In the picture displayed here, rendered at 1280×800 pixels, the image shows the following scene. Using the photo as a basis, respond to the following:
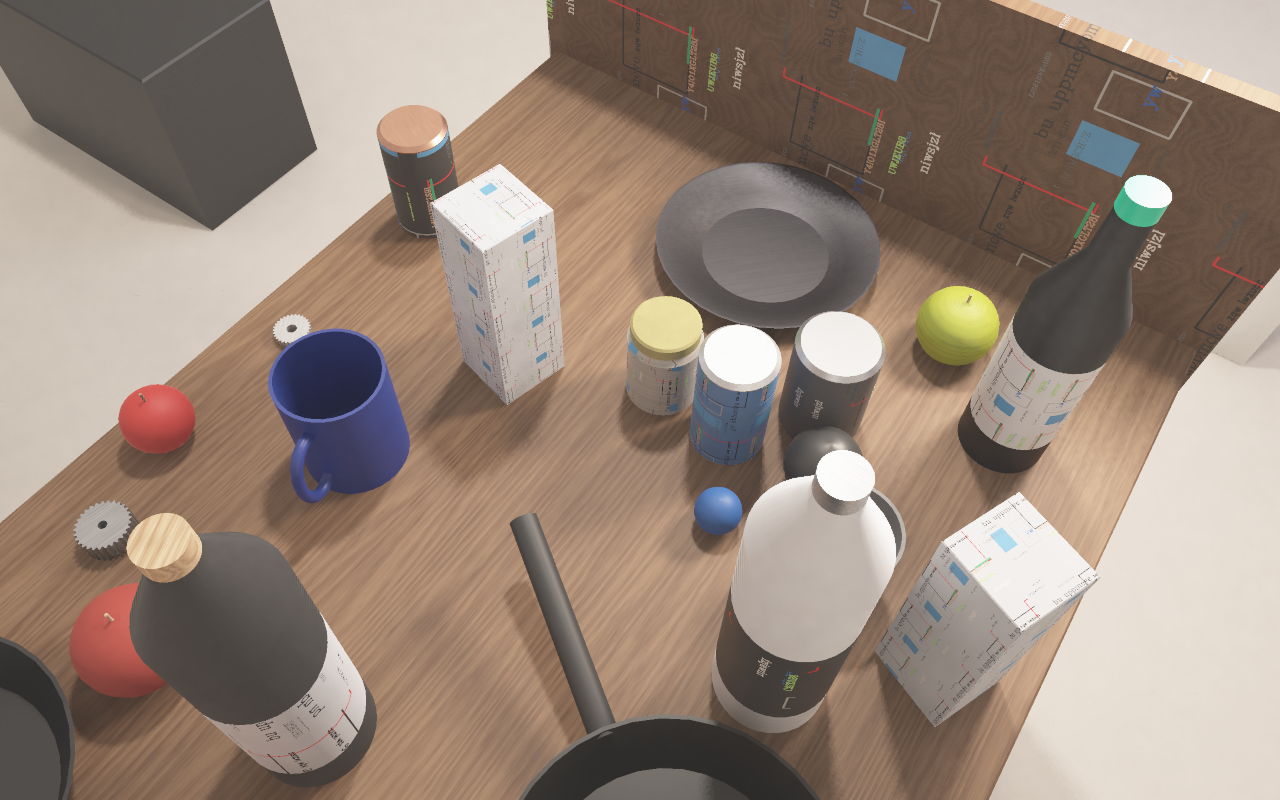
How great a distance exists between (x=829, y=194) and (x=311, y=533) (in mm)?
607

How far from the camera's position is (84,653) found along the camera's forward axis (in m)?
0.70

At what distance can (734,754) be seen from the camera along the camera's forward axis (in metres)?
0.71

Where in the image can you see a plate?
[767, 244]

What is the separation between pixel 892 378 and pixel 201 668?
2.099ft

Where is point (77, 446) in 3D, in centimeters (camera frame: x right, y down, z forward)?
(-103.0, 8.5, 183.2)

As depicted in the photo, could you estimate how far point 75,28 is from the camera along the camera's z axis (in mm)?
1892

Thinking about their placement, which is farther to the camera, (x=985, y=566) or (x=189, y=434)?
(x=189, y=434)

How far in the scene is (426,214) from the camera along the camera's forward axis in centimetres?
98.4

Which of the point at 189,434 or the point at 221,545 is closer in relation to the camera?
the point at 221,545

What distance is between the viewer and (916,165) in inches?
39.36

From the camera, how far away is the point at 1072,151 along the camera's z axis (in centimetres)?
88.9

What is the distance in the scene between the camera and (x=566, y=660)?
0.72 m

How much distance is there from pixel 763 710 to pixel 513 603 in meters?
0.22

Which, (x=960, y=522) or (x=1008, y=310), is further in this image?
(x=1008, y=310)

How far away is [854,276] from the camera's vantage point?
38.61 inches

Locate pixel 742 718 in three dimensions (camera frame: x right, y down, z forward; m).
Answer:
(0.076, 0.236, 0.740)

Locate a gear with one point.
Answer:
(289, 326)
